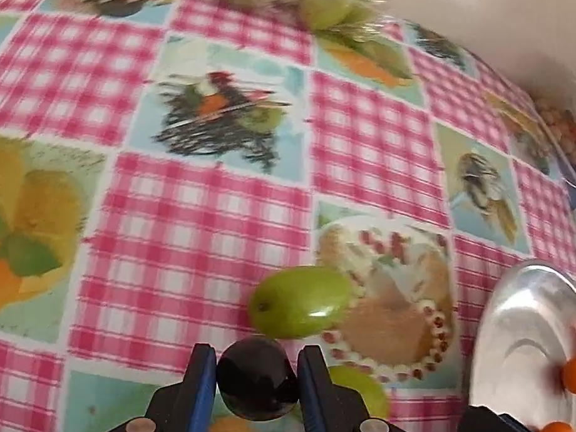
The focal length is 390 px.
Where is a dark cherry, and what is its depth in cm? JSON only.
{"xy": [257, 382], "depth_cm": 11.4}
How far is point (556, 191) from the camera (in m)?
0.365
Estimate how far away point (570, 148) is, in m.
0.410
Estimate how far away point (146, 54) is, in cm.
25.2
